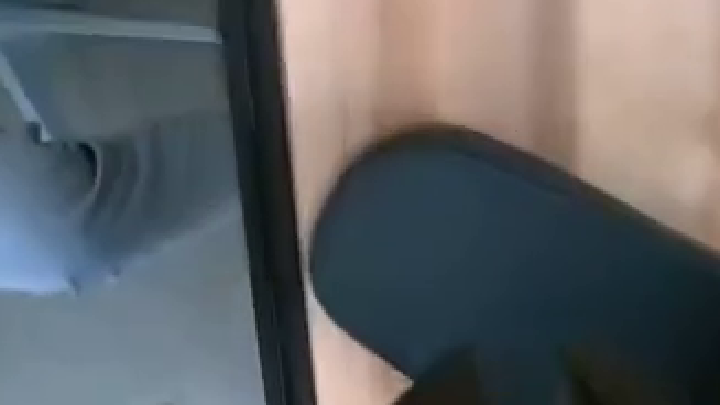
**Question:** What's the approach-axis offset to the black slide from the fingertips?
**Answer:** About 9 centimetres.

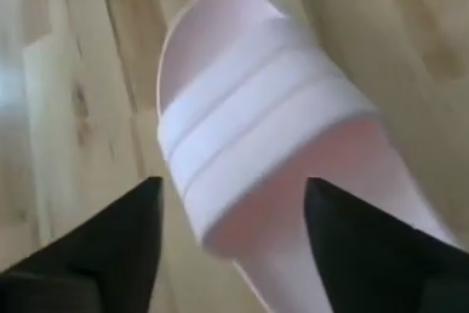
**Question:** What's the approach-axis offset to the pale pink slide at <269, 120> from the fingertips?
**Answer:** About 5 centimetres.

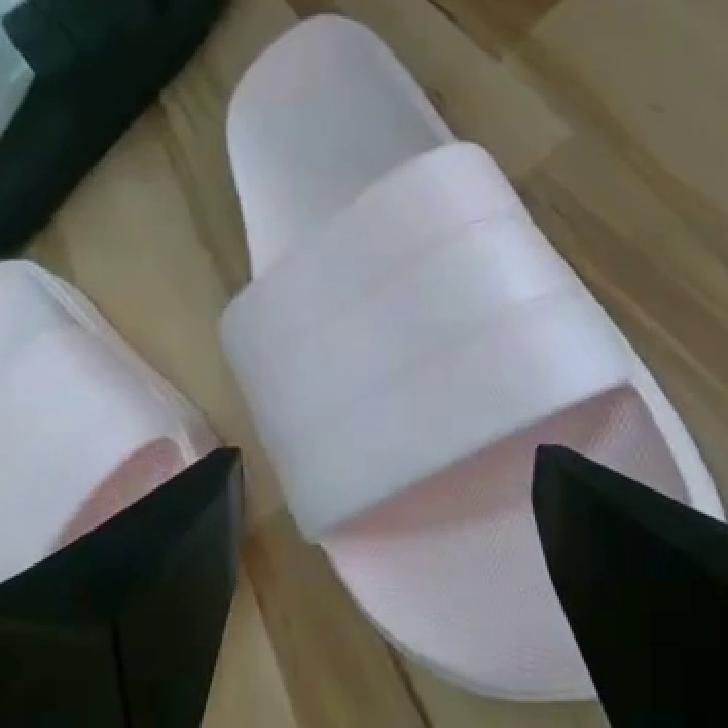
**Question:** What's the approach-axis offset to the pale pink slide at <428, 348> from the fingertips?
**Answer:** About 5 centimetres.

